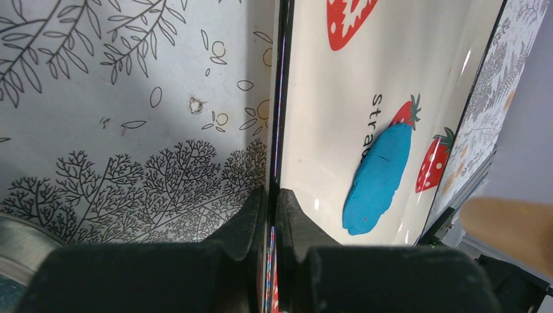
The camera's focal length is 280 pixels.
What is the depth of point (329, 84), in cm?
15.5
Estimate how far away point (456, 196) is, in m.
0.508
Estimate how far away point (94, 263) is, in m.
0.031
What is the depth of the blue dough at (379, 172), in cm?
24.4
